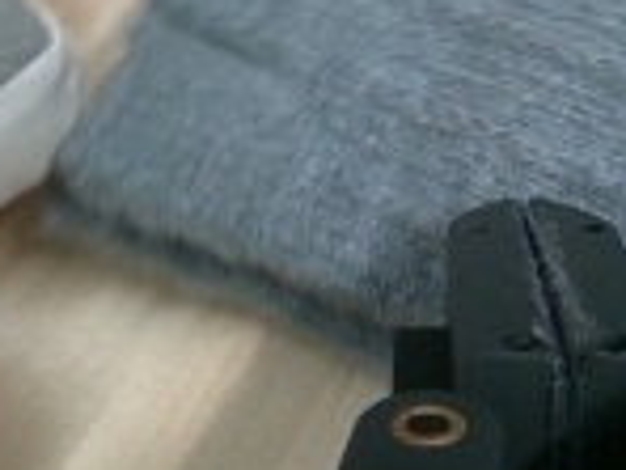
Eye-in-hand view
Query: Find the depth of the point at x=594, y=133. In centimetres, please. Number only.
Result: 11.8
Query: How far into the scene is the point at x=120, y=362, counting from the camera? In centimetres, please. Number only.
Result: 11.8
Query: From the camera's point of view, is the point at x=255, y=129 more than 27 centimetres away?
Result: no
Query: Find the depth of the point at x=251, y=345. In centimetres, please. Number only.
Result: 12.0
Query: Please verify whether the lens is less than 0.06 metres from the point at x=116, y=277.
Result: no
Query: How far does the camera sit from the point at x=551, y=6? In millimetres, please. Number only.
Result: 127
